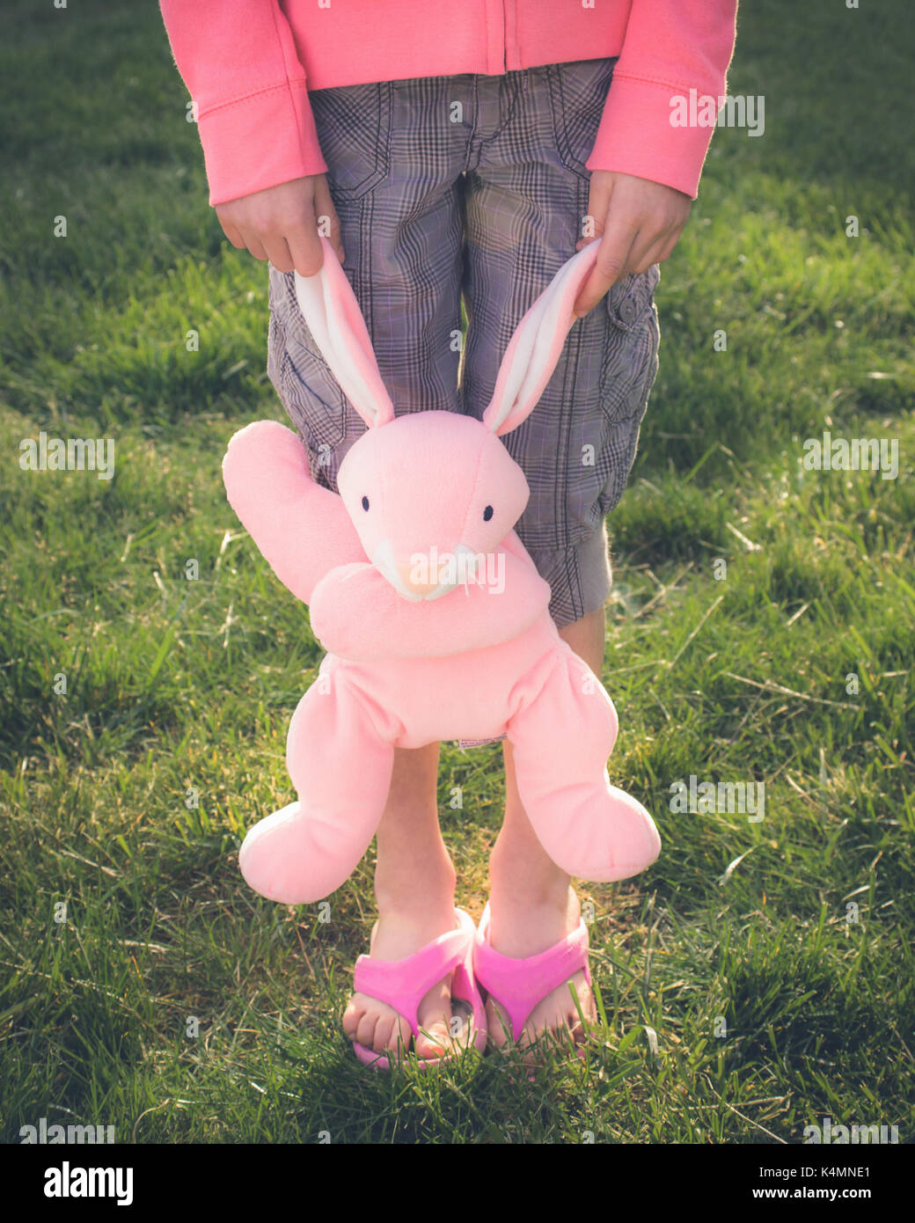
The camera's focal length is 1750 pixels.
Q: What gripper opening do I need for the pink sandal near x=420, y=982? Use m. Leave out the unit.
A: 0.10
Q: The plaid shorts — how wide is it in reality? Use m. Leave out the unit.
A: 0.29
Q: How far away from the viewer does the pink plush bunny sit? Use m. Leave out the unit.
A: 1.19
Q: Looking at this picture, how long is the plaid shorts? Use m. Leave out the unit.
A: 0.41
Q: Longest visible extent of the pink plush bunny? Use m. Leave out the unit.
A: 0.47
